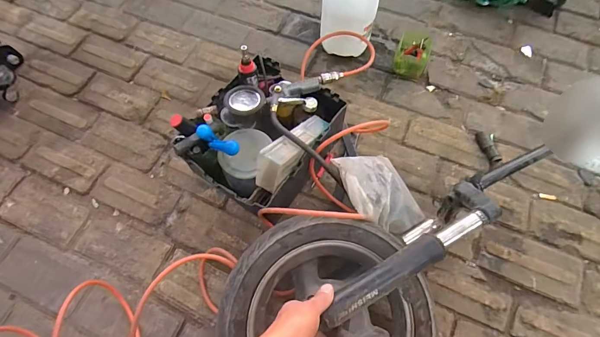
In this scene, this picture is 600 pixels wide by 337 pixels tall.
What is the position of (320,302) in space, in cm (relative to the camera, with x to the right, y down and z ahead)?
(2.8, 18.4, 46.9)

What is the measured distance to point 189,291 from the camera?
2.160ft

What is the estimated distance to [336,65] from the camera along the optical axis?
0.894 m

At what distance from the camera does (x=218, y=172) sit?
67.5 centimetres

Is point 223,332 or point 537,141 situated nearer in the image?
point 223,332

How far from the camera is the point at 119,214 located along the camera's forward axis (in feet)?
2.401

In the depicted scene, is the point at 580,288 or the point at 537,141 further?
the point at 537,141

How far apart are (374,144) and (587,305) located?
0.505 metres

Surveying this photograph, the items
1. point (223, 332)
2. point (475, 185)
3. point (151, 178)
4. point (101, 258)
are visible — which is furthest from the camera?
point (151, 178)

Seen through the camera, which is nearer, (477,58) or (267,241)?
(267,241)

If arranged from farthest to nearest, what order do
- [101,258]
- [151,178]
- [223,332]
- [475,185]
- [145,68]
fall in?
[145,68] → [151,178] → [101,258] → [475,185] → [223,332]

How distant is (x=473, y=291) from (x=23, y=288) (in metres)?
0.879

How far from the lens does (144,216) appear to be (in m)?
0.730

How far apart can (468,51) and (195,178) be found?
76.7 centimetres

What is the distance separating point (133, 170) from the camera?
30.36 inches

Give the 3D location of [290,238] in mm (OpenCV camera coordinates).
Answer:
(-15, 114, 552)

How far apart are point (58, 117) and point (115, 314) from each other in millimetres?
503

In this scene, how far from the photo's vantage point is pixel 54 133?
0.817m

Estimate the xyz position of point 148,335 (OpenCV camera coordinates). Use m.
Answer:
(-0.279, 0.306, 0.623)

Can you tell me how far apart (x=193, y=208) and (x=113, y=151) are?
0.249 metres

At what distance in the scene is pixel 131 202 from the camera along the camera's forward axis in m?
0.742

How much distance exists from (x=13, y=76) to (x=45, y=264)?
0.486 meters

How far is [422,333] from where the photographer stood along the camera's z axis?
54.8 centimetres
